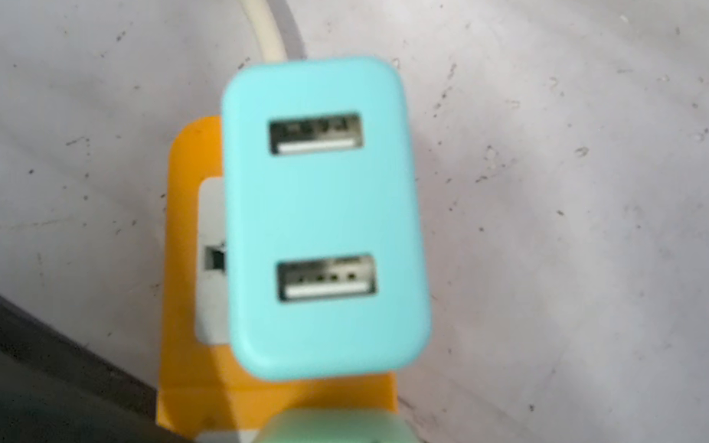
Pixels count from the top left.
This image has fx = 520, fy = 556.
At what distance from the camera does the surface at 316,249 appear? approximately 66 millimeters
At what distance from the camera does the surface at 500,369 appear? approximately 138 millimeters
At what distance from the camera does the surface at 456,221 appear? approximately 145 millimeters
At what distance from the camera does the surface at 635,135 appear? approximately 153 millimeters
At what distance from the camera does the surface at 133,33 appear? approximately 153 millimeters
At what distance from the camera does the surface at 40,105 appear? approximately 148 millimeters
